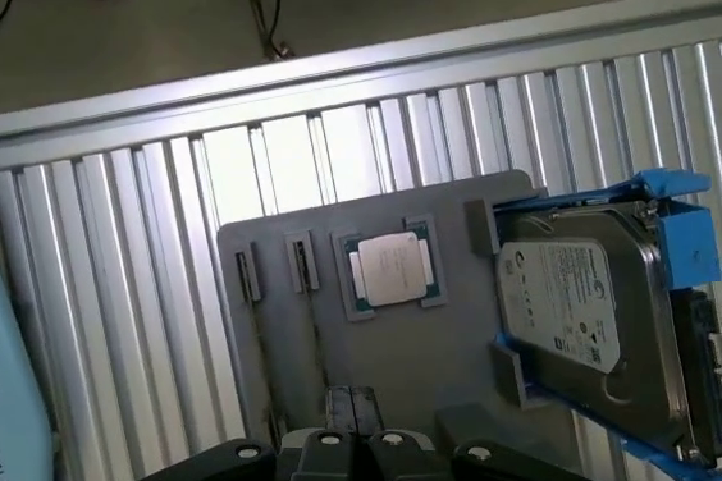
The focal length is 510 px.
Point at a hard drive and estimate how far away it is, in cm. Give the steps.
Position in the image: (607, 337)
Endpoints: (599, 203), (617, 429)
Span in pixels = √((617 − 599)² + (429 − 203)²) = 227 px
Real span ≈ 10.0 cm
Depth = focal length × real span / span in pixels = 510 × 10.0 / 227 = 22.5 cm
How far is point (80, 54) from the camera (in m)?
1.170
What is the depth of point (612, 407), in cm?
22.0
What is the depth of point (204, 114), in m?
0.330
